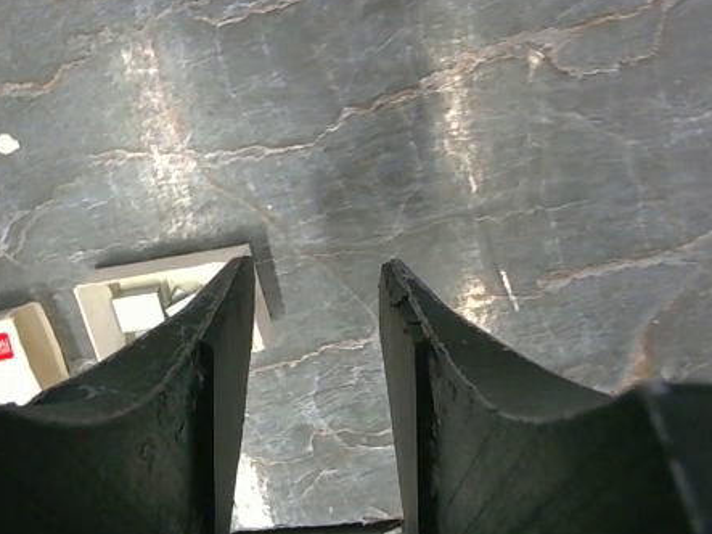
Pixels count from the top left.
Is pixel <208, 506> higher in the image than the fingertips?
nope
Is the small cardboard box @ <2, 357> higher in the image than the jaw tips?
nope
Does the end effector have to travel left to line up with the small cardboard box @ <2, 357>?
yep
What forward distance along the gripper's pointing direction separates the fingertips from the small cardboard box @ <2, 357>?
0.5 cm
